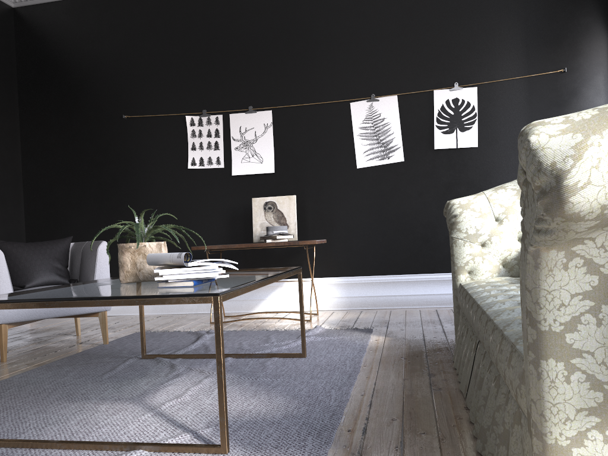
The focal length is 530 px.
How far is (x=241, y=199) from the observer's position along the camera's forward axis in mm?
5482

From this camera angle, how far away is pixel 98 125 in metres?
5.79

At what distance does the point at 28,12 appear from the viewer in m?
5.94

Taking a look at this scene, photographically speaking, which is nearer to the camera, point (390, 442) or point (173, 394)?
point (390, 442)

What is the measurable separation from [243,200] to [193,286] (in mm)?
3381

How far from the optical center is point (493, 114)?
4988 mm

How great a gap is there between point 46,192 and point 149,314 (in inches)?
72.7

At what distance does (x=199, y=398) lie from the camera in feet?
8.17

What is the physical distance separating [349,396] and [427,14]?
4.07 m

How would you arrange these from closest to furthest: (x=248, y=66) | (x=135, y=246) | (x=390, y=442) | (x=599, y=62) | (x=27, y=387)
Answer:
(x=390, y=442)
(x=135, y=246)
(x=27, y=387)
(x=599, y=62)
(x=248, y=66)

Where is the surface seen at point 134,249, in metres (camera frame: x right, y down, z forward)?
(-0.75, 0.05, 2.33)

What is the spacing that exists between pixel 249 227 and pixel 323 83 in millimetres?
1644

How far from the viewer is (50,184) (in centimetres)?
591

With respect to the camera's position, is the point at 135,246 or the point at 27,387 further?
the point at 27,387

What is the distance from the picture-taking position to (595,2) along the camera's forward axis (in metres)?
4.80

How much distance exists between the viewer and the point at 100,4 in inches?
227

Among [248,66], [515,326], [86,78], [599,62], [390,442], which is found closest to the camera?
[515,326]

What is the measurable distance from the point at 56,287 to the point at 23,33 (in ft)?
15.4

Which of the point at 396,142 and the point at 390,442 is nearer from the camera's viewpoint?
the point at 390,442

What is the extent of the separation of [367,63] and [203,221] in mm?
2317

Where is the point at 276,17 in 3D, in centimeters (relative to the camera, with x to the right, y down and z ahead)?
(-28, -226, 539)

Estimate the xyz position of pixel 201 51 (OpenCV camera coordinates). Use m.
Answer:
(-1.08, -1.97, 5.55)

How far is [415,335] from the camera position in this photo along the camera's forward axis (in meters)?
3.78
